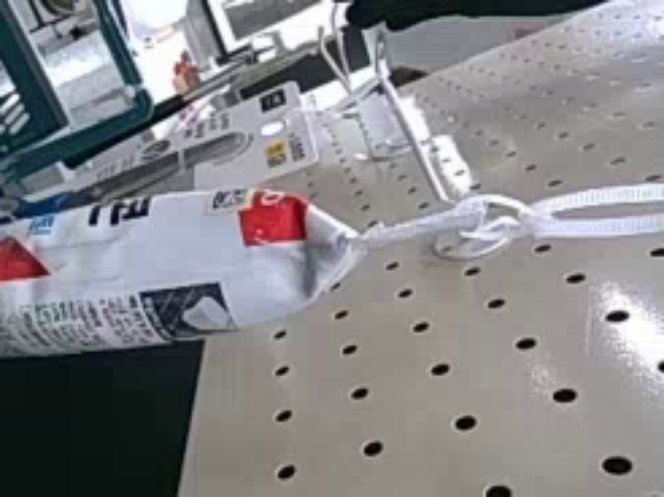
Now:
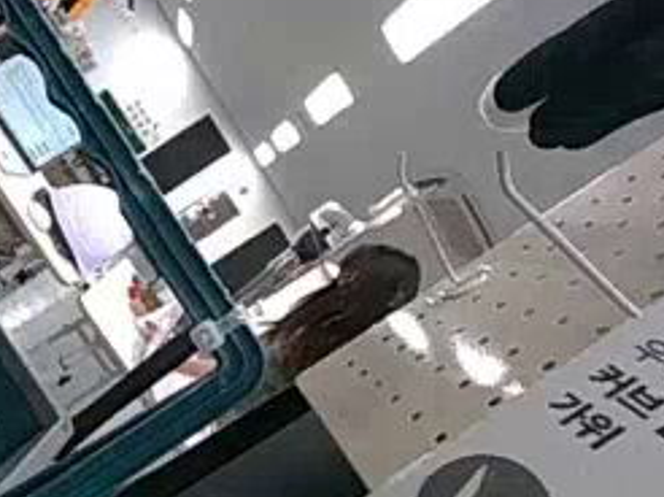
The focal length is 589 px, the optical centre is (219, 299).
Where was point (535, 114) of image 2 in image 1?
[349, 5]
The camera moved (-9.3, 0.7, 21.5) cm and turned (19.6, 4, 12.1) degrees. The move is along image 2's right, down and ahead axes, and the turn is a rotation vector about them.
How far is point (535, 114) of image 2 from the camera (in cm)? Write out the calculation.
Same point in image 1: (349, 5)
Lens distortion: small
Corrected for the turn = (349, 5) rotated by (-19.6, -4, -12.1) degrees = (258, 214)
Parallax in x = 258 - 535 = -277 px
Pixels from centre = 258 - 219 = 39 px
Depth = (focal length · move right - pixels from centre · move ahead) / parallax = (589 · (-9.3) - 39 · 21.5) / (-277) = (-5477.7 - 838.5) / (-277) = -6316.2 / (-277) = 22.8 cm
